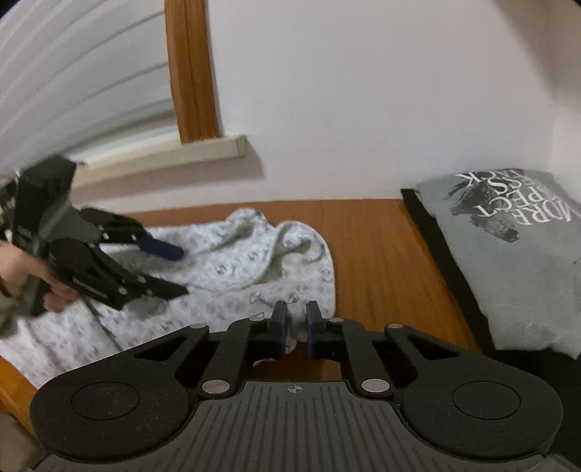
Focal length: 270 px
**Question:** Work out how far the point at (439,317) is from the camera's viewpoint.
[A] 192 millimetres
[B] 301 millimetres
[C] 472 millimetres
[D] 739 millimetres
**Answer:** [A] 192 millimetres

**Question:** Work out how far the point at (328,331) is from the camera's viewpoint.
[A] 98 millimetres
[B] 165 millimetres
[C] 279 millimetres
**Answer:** [A] 98 millimetres

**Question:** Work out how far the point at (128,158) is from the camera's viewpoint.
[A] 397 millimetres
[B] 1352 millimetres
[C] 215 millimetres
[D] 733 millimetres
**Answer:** [A] 397 millimetres

